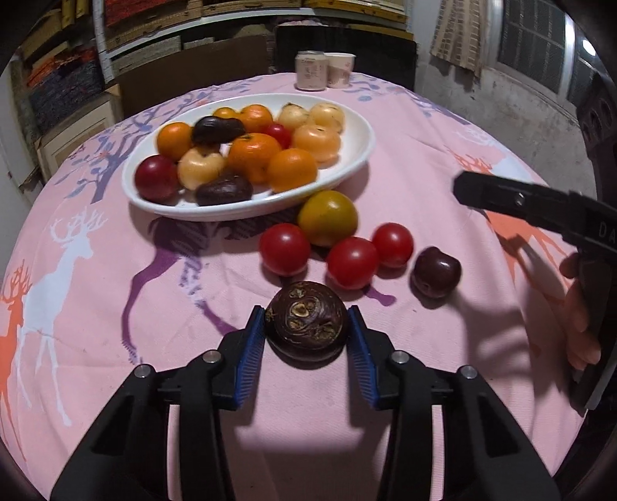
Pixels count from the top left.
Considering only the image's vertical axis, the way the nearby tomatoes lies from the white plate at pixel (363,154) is down.
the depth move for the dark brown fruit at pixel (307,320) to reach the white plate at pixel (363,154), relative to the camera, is farther
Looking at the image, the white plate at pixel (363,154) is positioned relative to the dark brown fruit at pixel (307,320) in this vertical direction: up.
